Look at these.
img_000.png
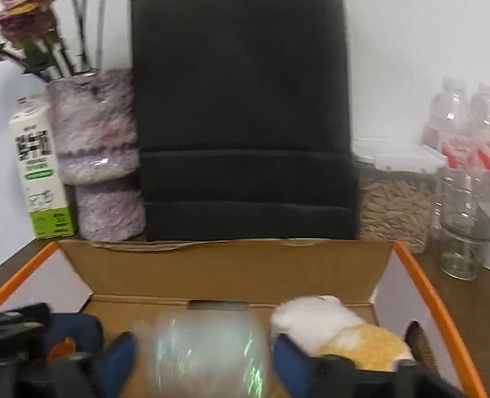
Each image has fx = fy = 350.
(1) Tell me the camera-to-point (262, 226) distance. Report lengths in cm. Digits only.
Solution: 42.5
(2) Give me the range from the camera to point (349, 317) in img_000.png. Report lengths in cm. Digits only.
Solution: 22.9
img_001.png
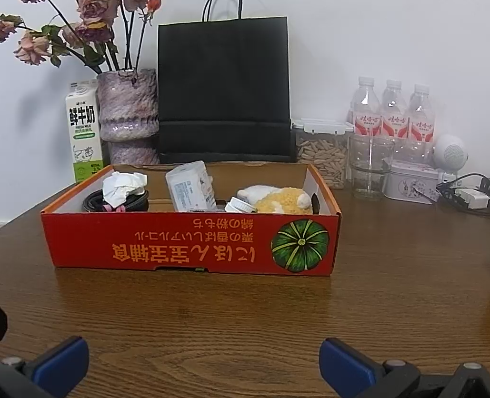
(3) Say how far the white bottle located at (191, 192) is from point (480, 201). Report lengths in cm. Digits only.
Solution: 57.3
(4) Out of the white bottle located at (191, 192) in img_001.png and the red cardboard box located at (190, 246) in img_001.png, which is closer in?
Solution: red cardboard box
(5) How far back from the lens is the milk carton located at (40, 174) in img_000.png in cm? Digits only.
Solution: 47.7
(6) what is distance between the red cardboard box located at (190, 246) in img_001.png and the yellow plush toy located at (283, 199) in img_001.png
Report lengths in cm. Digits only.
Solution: 13.9
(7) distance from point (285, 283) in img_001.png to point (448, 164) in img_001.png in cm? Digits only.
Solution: 52.7
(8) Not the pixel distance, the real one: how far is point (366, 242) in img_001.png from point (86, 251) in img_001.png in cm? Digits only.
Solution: 35.1
